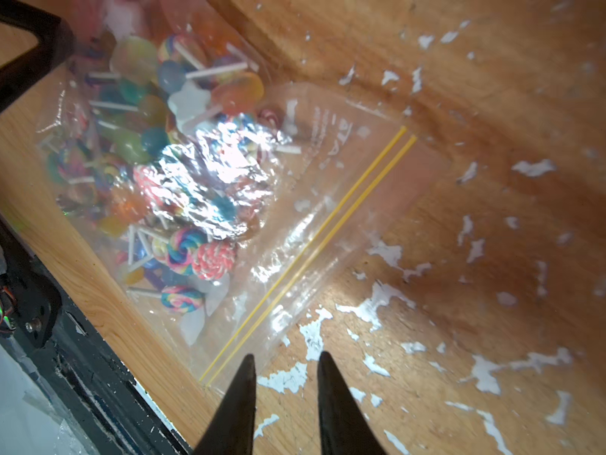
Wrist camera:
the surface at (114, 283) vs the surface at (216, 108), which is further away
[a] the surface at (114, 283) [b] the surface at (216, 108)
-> a
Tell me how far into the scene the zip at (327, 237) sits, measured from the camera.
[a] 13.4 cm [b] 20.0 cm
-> a
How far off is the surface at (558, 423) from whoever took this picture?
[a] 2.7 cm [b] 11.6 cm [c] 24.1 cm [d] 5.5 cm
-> b
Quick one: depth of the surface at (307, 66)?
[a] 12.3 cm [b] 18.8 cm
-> a
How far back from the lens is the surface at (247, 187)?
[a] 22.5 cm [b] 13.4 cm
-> b
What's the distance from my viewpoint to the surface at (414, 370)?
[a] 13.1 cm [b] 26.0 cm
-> a
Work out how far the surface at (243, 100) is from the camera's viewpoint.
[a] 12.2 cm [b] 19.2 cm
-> a
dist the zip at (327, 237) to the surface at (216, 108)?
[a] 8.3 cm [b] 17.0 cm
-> a
